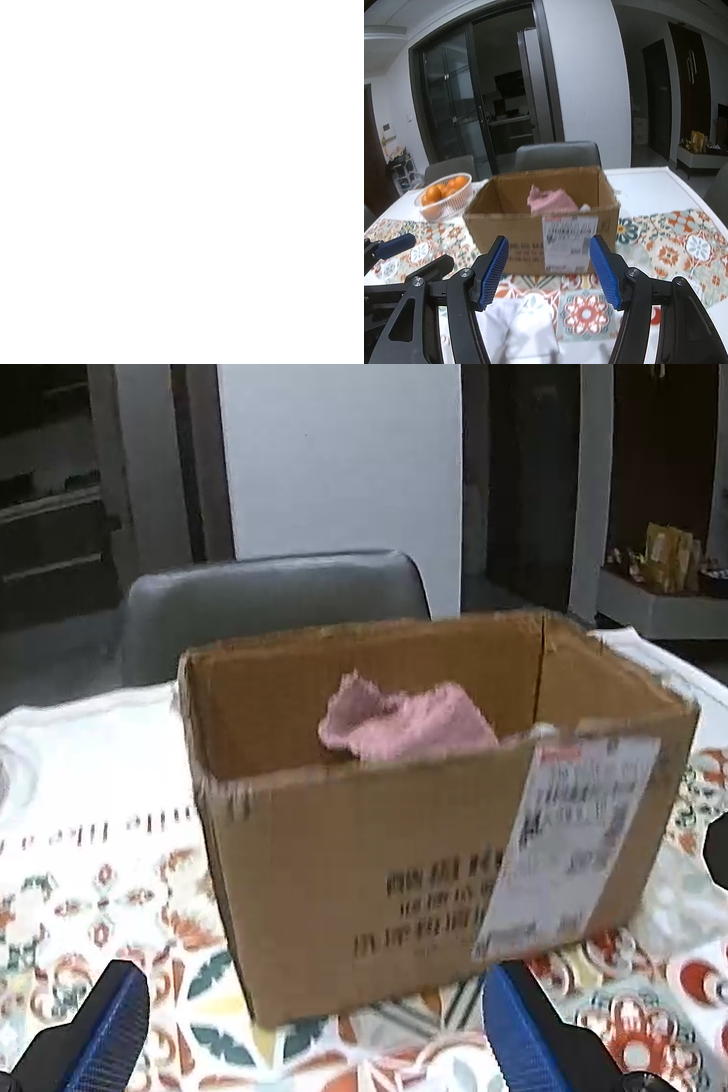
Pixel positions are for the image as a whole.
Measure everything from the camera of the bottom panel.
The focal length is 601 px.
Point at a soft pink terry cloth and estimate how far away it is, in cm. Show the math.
Pixel: (402, 724)
Endpoints: (325, 712), (494, 732)
Apparent size = √((494 − 325)² + (732 − 712)²) = 170 px
Physical size ≈ 10.0 cm
Depth = focal length × physical size / apparent size = 601 × 10.0 / 170 = 35.4 cm
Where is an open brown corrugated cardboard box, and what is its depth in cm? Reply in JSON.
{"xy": [420, 874], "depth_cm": 24.7}
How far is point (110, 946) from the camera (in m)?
0.347
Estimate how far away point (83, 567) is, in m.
2.880
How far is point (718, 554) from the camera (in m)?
2.279
